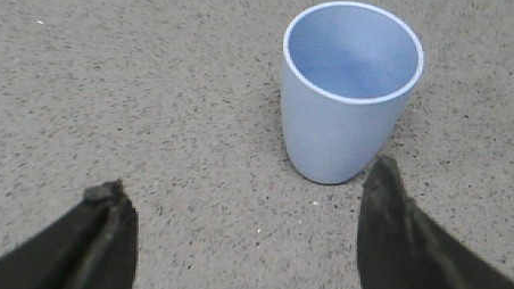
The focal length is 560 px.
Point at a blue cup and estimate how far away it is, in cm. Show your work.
Position in the image: (354, 58)
Opposite edges: (347, 179), (356, 3)
Size in pixels = sqrt((356 - 347)**2 + (179 - 3)**2) = 176 px
Physical size ~ 11.4 cm
Distance from the camera = focal length * physical size / size in pixels = 560 * 11.4 / 176 = 36.3 cm
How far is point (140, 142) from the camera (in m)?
0.393
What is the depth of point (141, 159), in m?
0.384
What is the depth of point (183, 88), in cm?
42.7
